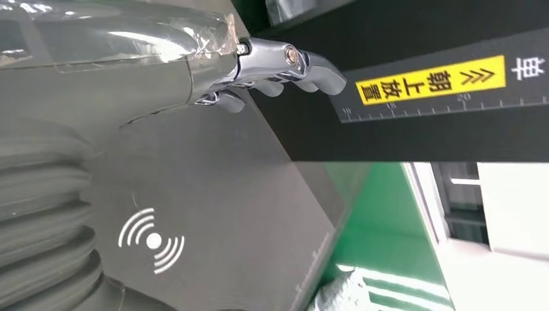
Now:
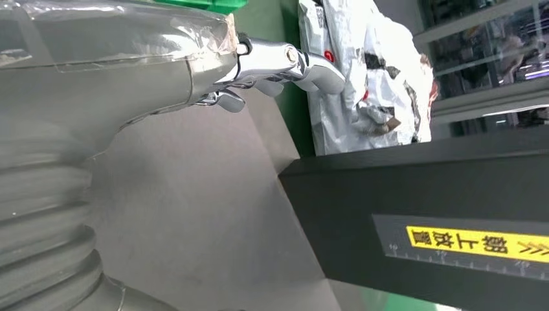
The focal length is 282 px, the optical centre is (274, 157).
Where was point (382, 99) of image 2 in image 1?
out of view
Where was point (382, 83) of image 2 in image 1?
out of view
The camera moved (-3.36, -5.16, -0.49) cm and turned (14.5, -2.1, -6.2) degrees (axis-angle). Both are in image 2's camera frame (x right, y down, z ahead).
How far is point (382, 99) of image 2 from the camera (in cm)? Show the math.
In image 1: out of view, so can't triangulate
Estimated depth ≈ 37.4 cm
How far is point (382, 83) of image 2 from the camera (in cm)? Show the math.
In image 1: out of view, so can't triangulate
Estimated depth ≈ 37.6 cm
